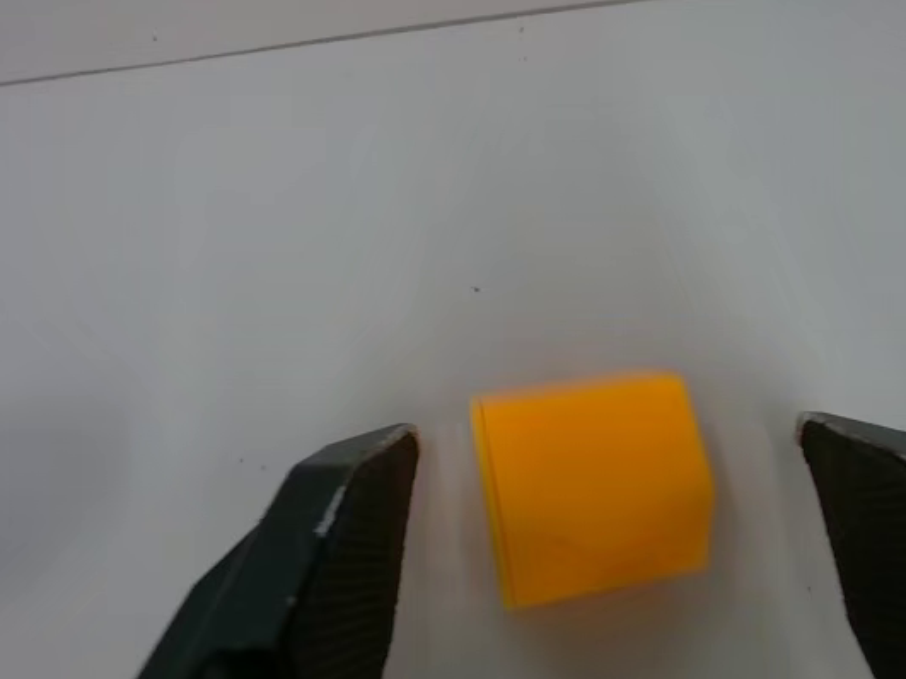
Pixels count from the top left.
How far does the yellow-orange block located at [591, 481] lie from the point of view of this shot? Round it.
9 cm
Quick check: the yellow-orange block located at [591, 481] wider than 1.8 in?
No
